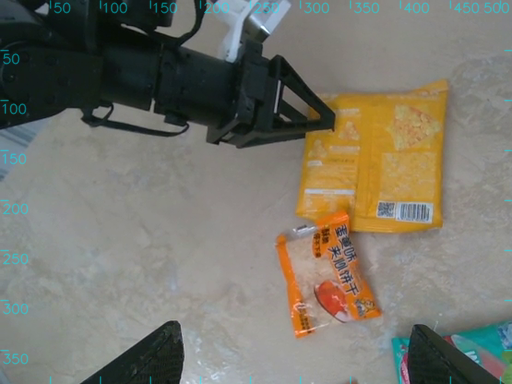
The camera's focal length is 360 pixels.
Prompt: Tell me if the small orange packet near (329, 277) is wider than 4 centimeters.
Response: Yes.

